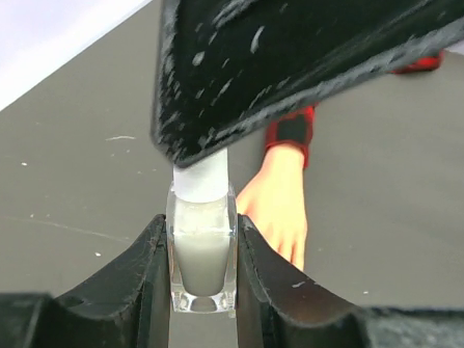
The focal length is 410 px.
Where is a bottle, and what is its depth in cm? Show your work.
Pixel: (201, 216)
Endpoints: (167, 232), (237, 232)
Span in pixels = 237 - 167 = 70 px
Physical span ≈ 2.0 cm
Distance from the camera = focal length · physical span / span in pixels = 410 · 2.0 / 70 = 11.7 cm
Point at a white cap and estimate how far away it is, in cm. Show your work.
Pixel: (199, 183)
Endpoints: (174, 191), (228, 171)
Span in pixels = √((228 - 174)² + (191 - 171)²) = 58 px
Physical span ≈ 1.6 cm
Distance from the camera = focal length · physical span / span in pixels = 410 · 1.6 / 58 = 11.3 cm
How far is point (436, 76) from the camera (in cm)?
61.6
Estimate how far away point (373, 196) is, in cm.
49.0
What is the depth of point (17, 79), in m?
0.65
